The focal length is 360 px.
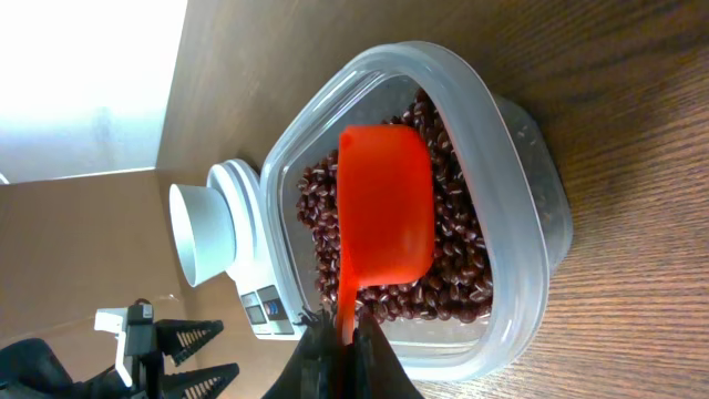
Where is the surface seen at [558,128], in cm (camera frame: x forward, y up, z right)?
(14.5, 2.9, 8.4)

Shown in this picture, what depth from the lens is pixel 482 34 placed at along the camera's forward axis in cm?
16.6

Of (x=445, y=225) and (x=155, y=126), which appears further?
(x=155, y=126)

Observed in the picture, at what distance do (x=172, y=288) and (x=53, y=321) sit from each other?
0.946 feet

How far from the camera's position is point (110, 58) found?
0.636m

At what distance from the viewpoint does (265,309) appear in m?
0.424

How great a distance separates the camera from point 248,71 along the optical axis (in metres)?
0.404

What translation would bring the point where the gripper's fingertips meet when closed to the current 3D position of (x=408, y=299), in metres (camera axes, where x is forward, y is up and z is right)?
(0.074, -0.013, 0.027)

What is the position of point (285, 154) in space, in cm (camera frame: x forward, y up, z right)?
(19.2, 2.4, -3.5)

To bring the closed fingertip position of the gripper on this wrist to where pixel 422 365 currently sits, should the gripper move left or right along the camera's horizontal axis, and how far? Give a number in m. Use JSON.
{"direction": "right", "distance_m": 0.025}

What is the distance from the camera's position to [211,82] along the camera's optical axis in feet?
1.726

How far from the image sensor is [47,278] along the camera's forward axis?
95.0 cm

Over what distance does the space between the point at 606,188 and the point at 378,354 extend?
11.8 cm

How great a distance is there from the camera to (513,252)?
92mm

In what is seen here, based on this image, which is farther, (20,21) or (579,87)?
(20,21)

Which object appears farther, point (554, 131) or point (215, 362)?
point (215, 362)

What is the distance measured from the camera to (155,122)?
893mm

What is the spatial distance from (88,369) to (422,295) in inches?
45.54

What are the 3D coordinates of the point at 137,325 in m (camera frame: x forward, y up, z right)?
(0.377, -0.134, -0.226)

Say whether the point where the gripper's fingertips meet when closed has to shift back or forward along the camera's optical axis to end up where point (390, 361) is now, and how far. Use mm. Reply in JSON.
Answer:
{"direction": "back", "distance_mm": 29}

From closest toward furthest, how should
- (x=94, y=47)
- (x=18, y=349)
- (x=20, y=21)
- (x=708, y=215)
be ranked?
(x=708, y=215) → (x=18, y=349) → (x=20, y=21) → (x=94, y=47)

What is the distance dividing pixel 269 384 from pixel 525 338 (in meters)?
0.505

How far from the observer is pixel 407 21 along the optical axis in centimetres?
20.2

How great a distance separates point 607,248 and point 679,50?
0.232 ft

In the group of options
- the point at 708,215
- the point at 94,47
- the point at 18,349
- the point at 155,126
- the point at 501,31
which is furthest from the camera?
the point at 155,126

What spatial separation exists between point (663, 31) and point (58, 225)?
4.173ft

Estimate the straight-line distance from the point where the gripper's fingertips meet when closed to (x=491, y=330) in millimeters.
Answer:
40
